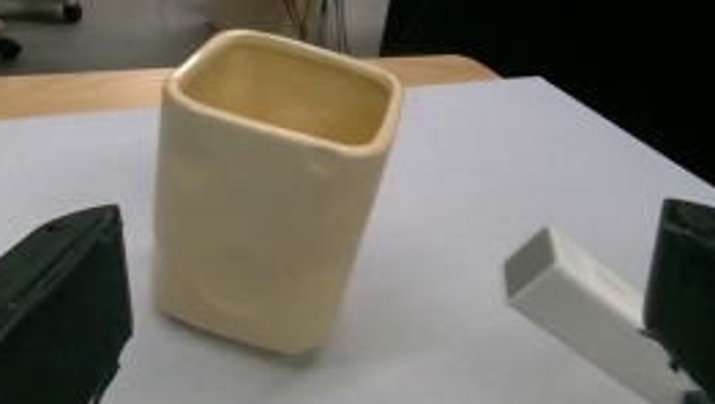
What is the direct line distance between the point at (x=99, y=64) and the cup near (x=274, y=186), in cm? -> 169 centimeters
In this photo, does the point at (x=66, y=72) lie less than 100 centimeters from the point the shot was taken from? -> Nope
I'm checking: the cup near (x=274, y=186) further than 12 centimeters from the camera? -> Yep
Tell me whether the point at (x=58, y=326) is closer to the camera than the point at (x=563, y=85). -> Yep
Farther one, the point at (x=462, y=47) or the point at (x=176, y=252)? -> The point at (x=462, y=47)
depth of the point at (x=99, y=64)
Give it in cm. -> 168 centimeters
